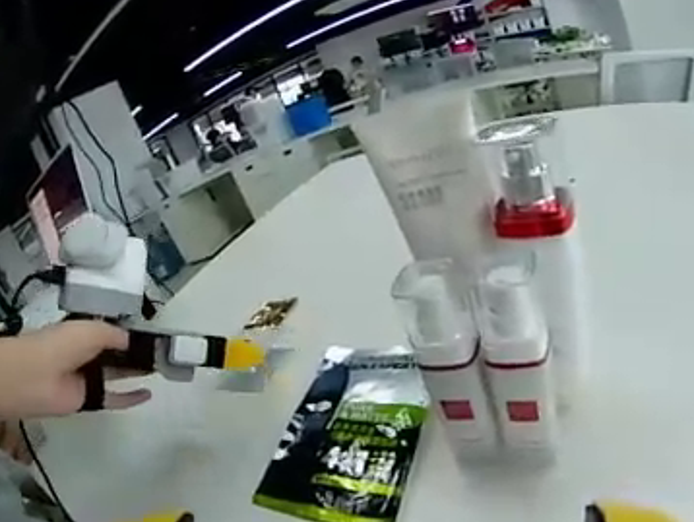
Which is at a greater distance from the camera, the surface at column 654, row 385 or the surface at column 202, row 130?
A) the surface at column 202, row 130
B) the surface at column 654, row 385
A)
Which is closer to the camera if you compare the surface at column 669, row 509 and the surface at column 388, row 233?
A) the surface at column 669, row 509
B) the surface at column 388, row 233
A)
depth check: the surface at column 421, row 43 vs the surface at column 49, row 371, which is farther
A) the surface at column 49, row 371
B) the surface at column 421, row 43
B)
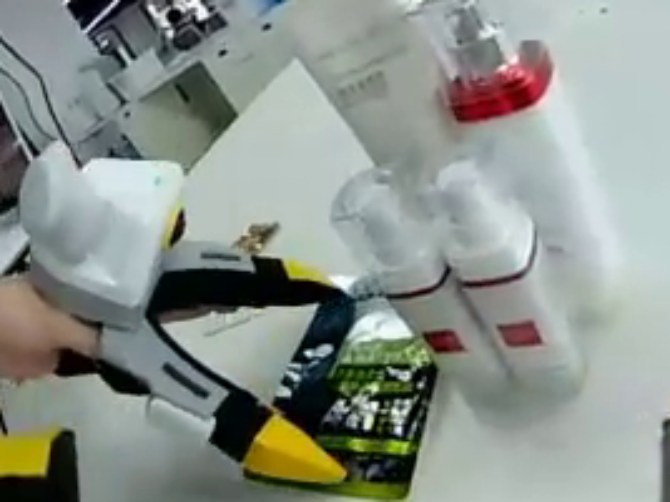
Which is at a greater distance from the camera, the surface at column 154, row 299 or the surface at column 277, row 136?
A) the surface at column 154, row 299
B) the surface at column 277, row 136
B)
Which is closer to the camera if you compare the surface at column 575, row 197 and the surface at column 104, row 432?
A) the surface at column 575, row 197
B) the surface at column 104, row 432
A)
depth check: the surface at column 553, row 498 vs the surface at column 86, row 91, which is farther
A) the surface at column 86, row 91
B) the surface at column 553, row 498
A)
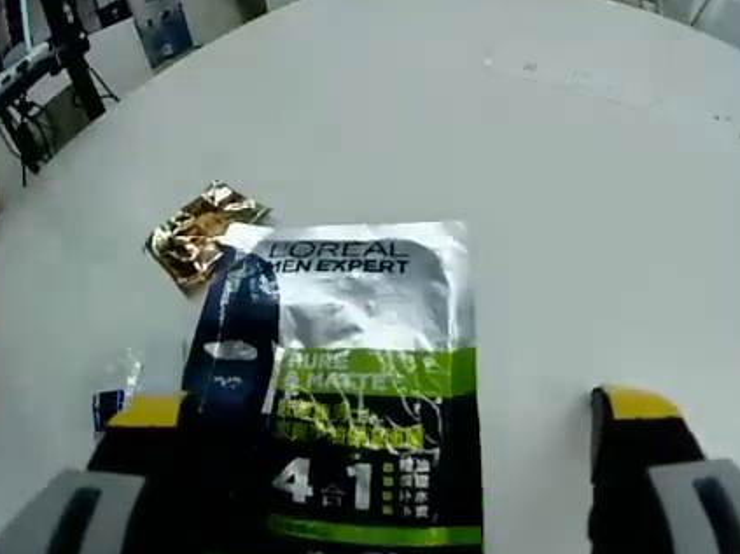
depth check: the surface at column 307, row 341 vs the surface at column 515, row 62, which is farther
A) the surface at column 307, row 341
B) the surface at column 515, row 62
B)
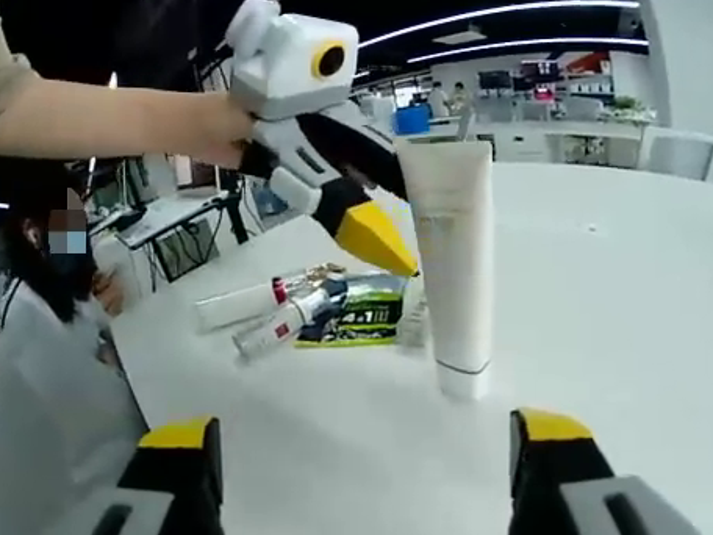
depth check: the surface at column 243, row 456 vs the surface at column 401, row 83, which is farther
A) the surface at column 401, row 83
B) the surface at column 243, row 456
A)
